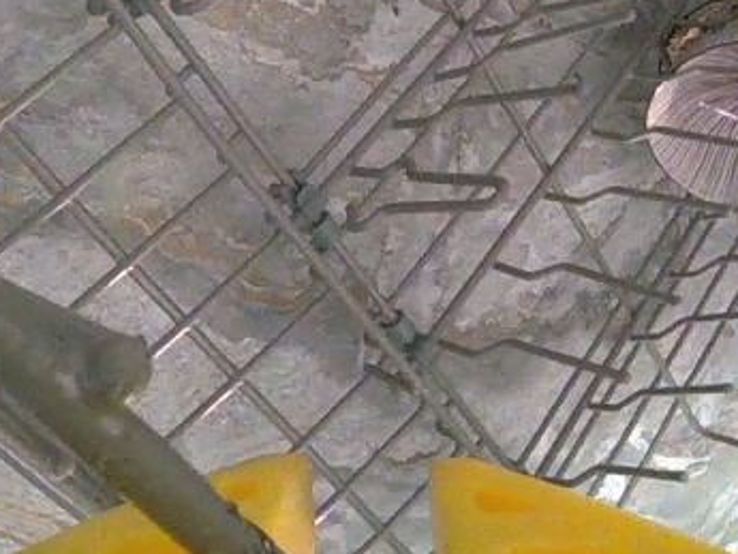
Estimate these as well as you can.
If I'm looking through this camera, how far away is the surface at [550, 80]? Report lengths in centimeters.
43.7
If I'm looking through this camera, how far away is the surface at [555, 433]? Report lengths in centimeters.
47.3
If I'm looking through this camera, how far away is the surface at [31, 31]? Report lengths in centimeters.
27.7
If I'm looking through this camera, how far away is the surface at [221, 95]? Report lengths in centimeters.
32.4
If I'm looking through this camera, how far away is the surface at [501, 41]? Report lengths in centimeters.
40.8
